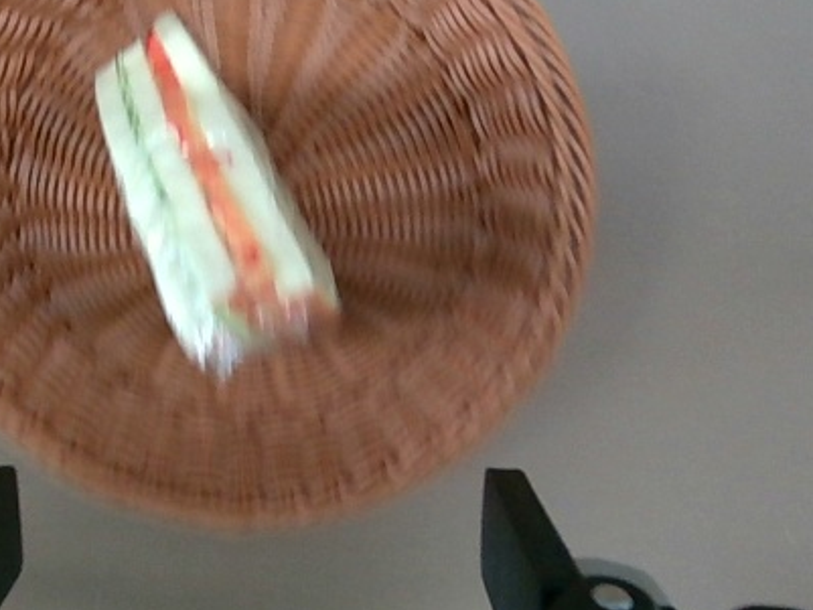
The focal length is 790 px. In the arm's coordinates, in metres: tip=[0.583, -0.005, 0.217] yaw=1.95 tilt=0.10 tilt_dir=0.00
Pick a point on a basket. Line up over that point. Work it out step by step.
Basket: at (388, 53)
Going straight down, the gripper lands at: (288, 308)
Error right in the picture ≈ 0.039 m
Error up in the picture ≈ 0.077 m
Picture right, in the arm's axes = (cos(yaw), sin(yaw)) = (cos(1.95), sin(1.95)) = (-0.370, 0.929)
Picture up, in the arm's axes = (-sin(yaw), cos(yaw)) = (-0.929, -0.370)
Move = error right × picture right + error up × picture up = 0.039 × (-0.370, 0.929) + 0.077 × (-0.929, -0.370) = (-0.086, 0.008) m
New position = tip + move = (0.583, -0.005) + (-0.086, 0.008) = (0.497, 0.003) m
Distance to move = √((-0.086)² + 0.008²) = 0.086 m
Lined up to begin with (within 0.02 m)? 0.086 ≥ 0.02, so no
